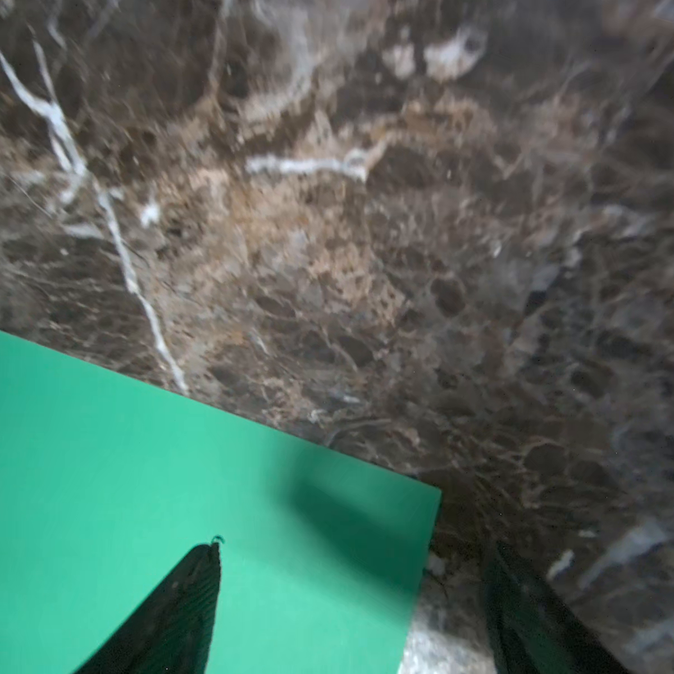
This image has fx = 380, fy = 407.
**Please find the distance between the green paper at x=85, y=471 and the gripper's fingertips.
a: 4.9 cm b: 10.3 cm c: 2.4 cm d: 1.1 cm**
b

